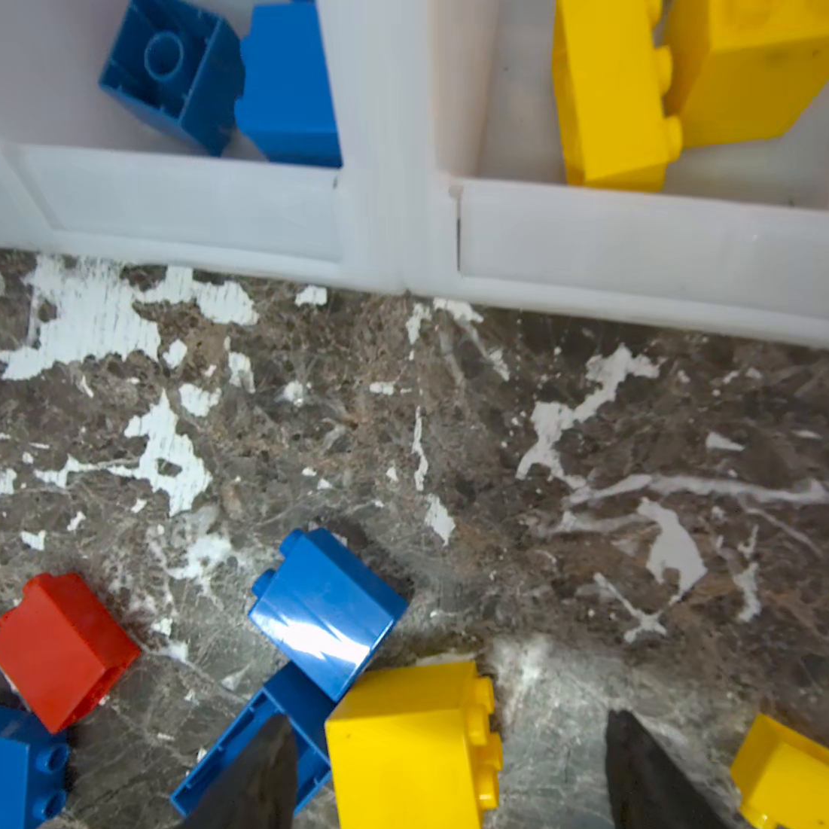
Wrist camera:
Q: Suppose the right side of the image were blacked out. Would the blue lego seen at (1, 757) be hidden?
1) no
2) yes
A: 1
Q: In a horizontally mirrored copy of this shot, the blue lego seen at (1, 757) sits on which side of the blue brick seen at (327, 610), left or right?
1) left
2) right
A: 2
Q: When a scanner sweeps this picture from top to bottom, does it reach the blue brick seen at (327, 610) earlier than the yellow lego seen at (413, 745)?
1) no
2) yes
A: 2
